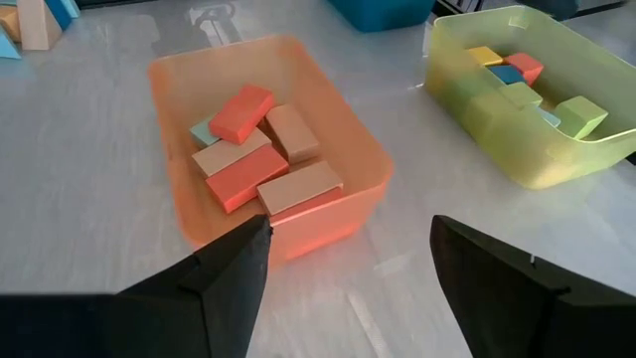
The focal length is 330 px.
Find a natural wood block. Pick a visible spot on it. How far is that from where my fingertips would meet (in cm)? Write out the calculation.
Where the fingertips would meet: at (350, 233), depth ~ 10.9 cm
Natural wood block: at (292, 132), depth ~ 28.1 cm
Forward = object depth - fingertip depth = 28.1 - 10.9 = 17.2 cm
Right of the fingertips ~ -3.3 cm
Down from the fingertips ~ -5.8 cm
Straight-line distance = sqrt(forward**2 + right**2 + down**2) = sqrt(17.2**2 + (-3.3)**2 + (-5.8)**2) = 18.4 cm
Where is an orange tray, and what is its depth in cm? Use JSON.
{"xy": [200, 78], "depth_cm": 27.8}
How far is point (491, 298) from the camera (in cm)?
7.5
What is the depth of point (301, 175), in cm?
25.2
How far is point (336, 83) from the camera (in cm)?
36.2
